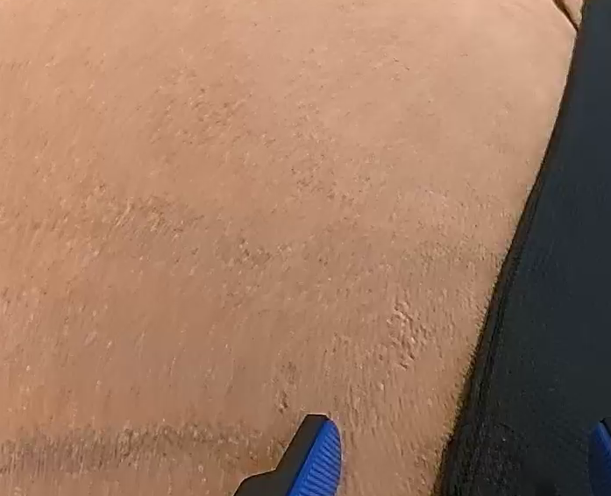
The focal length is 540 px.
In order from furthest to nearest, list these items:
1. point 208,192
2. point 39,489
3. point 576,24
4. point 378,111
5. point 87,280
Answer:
point 576,24 > point 378,111 > point 208,192 > point 87,280 > point 39,489

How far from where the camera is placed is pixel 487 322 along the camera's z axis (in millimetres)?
149

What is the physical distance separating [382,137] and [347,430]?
94mm

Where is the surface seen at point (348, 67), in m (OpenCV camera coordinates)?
(0.012, -0.062, 0.178)

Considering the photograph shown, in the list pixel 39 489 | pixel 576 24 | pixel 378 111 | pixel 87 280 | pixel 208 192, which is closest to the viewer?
pixel 39 489

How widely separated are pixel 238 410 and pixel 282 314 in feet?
0.086

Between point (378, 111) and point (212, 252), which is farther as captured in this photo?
point (378, 111)

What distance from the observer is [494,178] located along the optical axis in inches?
7.14

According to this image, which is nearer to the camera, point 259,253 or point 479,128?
point 259,253

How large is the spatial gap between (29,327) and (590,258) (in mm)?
184

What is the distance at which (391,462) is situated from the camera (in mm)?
119

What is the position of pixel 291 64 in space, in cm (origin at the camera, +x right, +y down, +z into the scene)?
(-0.7, -5.9, 16.9)

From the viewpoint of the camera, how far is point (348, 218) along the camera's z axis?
0.491 feet

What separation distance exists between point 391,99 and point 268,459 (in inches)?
4.89

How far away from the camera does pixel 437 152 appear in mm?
176

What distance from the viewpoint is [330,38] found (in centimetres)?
18.2

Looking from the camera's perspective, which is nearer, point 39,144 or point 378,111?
point 39,144

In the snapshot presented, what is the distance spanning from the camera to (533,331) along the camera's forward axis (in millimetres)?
152

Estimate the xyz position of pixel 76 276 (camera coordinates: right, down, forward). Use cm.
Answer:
(-5.3, 0.5, 11.5)

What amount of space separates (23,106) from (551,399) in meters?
0.171

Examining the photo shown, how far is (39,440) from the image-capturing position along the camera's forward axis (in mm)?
96

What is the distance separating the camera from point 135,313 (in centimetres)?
11.6

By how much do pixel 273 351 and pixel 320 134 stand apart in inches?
2.73
